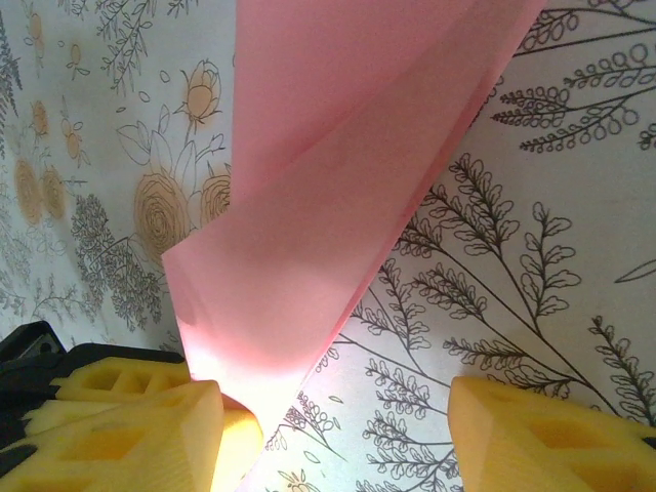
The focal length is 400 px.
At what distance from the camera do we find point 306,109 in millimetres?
102

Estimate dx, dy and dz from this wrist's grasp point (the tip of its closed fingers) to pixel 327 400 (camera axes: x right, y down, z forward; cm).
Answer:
(-0.2, 1.1, 2.8)

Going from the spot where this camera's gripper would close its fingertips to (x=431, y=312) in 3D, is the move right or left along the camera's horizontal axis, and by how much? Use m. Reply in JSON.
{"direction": "right", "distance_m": 0.023}

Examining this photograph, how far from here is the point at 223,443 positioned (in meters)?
0.115

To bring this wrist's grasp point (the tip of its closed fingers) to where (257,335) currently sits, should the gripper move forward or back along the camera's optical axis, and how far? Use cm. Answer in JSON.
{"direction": "forward", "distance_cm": 2.5}

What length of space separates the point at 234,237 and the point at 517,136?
73mm

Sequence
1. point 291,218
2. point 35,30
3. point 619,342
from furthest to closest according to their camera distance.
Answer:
point 35,30 > point 291,218 > point 619,342

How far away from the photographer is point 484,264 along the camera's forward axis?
8.5cm

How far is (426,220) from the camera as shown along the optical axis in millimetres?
91

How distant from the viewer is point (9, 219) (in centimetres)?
27.4

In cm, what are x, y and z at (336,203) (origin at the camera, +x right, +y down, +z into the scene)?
(0.1, -1.0, 9.6)

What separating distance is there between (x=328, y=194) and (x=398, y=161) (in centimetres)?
1.8

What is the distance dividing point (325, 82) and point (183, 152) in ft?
0.220

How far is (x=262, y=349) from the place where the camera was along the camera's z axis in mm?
120

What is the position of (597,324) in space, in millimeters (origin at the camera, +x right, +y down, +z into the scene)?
(50, 15, 75)

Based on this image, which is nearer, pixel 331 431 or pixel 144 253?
pixel 331 431

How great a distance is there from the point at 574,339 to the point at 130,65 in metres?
0.169

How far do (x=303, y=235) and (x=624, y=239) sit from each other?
67mm

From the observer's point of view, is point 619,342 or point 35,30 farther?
point 35,30

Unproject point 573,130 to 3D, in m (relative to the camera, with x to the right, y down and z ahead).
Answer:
(0.044, -0.021, 0.071)

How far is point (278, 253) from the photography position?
0.105 metres

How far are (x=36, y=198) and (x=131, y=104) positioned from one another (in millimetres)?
129

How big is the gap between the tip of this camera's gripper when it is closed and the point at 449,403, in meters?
0.027

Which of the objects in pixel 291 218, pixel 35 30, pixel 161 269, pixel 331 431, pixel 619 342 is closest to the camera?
pixel 619 342

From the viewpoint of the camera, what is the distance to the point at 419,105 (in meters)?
0.083

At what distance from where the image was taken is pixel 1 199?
275mm

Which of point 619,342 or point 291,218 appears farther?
point 291,218
